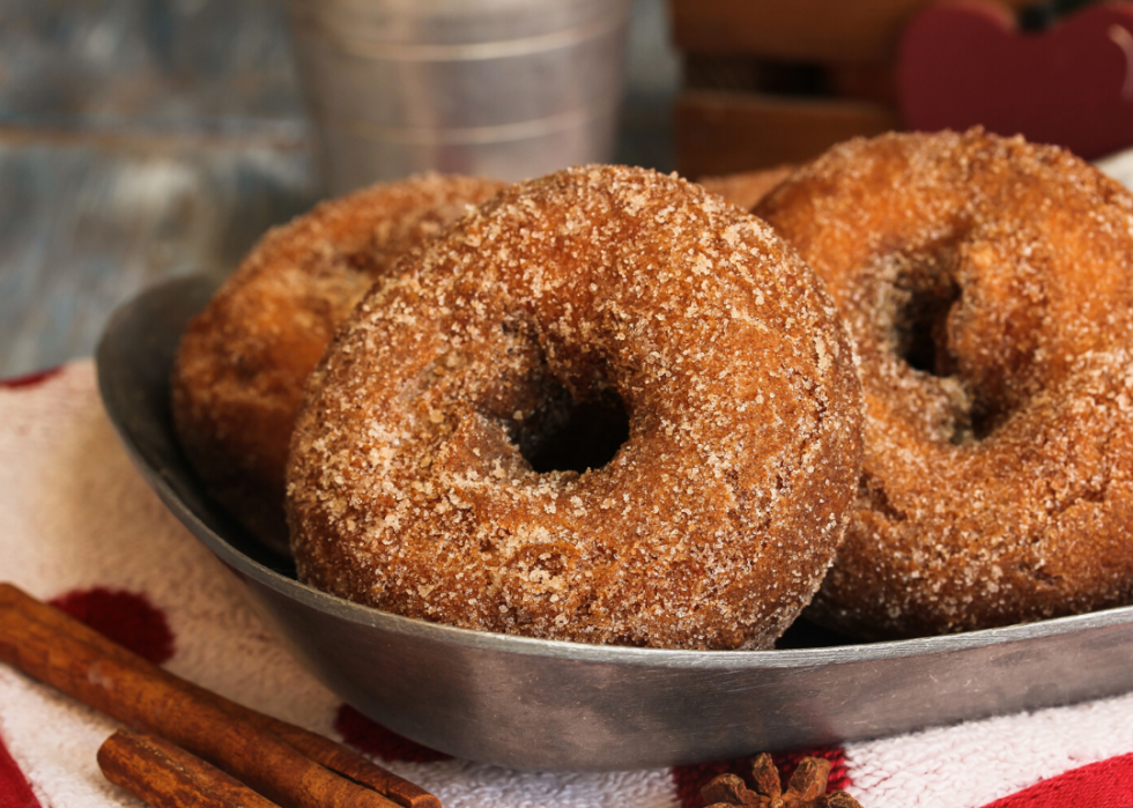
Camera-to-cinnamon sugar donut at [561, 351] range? approx. 261 mm
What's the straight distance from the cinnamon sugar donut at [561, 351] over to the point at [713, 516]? approx. 37 mm
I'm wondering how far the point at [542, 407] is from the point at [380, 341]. approx. 27 mm
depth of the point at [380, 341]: approx. 261 mm
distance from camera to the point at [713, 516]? approx. 241 mm
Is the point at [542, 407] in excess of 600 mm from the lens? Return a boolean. false
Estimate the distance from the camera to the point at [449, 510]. approx. 248 mm
